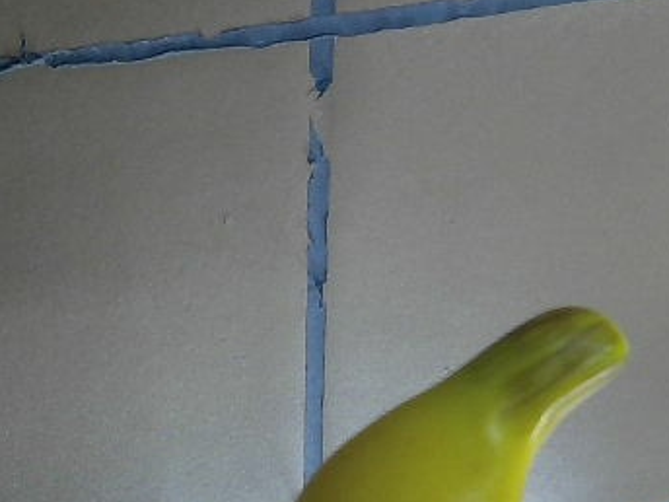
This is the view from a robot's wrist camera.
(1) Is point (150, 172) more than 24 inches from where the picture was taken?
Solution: Nope
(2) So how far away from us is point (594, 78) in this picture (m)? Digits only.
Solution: 0.411
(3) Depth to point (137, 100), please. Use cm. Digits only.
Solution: 33.3
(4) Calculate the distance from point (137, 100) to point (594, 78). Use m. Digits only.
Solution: 0.208
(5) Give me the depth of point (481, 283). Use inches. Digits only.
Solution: 18.1
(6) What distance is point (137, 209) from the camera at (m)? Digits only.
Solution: 0.360
